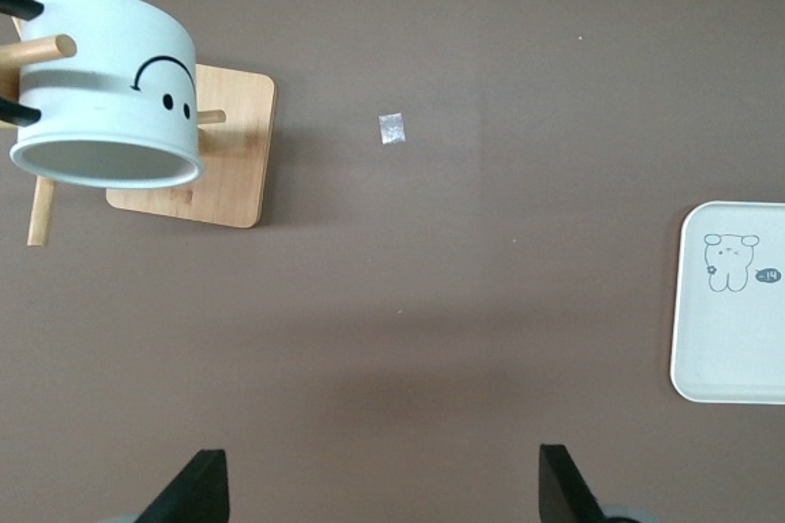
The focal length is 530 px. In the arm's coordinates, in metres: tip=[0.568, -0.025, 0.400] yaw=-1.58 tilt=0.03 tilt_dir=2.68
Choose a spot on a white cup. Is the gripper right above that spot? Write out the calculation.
White cup: at (105, 116)
Where the gripper would land: (415, 274)
Gap right in the image ≈ -0.151 m
Gap up in the image ≈ 0.127 m
Image right, in the arm's axes = (cos(yaw), sin(yaw)) = (cos(-1.58), sin(-1.58)) = (-0.009, -1.000)
Image up, in the arm's axes = (-sin(yaw), cos(yaw)) = (1.000, -0.009)
Move = gap right × image right + gap up × image up = -0.151 × (-0.009, -1.000) + 0.127 × (1.000, -0.009) = (0.128, 0.150) m
New position = tip + move = (0.568, -0.025) + (0.128, 0.150) = (0.696, 0.125) m
Length of the move = √(0.128² + 0.150²) = 0.197 m
Lined up (within 0.02 m)? 0.197 ≥ 0.02, so no
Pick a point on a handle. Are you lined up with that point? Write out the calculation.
Handle: at (4, 113)
Where the gripper would land: (415, 274)
Gap right in the image ≈ -0.188 m
Gap up in the image ≈ 0.125 m
Image right, in the arm's axes = (cos(yaw), sin(yaw)) = (cos(-1.58), sin(-1.58)) = (-0.009, -1.000)
Image up, in the arm's axes = (-sin(yaw), cos(yaw)) = (1.000, -0.009)
Move = gap right × image right + gap up × image up = -0.188 × (-0.009, -1.000) + 0.125 × (1.000, -0.009) = (0.127, 0.187) m
New position = tip + move = (0.568, -0.025) + (0.127, 0.187) = (0.695, 0.162) m
Length of the move = √(0.127² + 0.187²) = 0.226 m
Lined up (within 0.02 m)? 0.226 ≥ 0.02, so no
